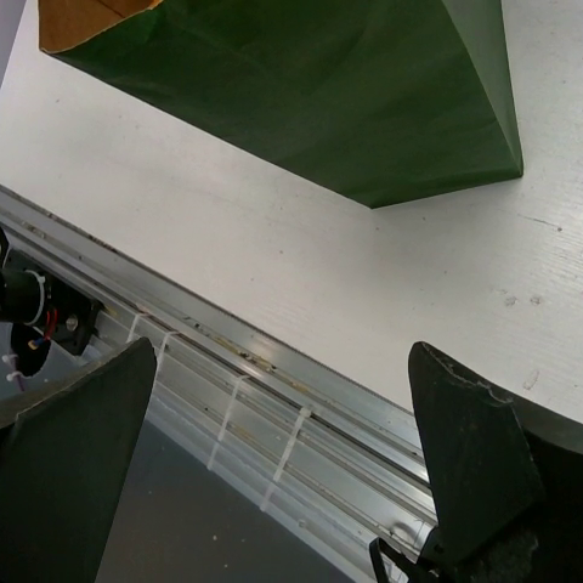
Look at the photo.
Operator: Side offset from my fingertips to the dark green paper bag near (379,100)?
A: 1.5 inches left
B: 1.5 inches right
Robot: B
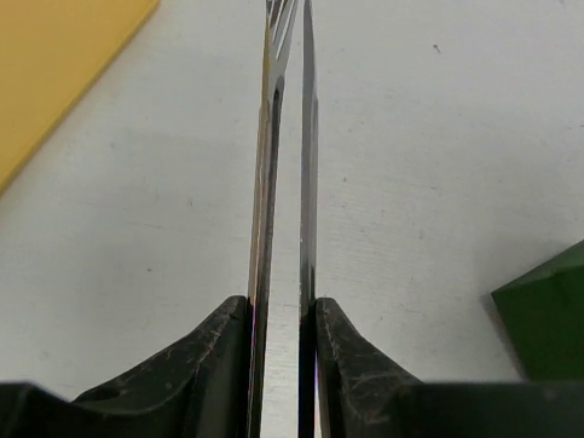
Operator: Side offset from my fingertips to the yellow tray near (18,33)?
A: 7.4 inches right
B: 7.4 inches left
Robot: B
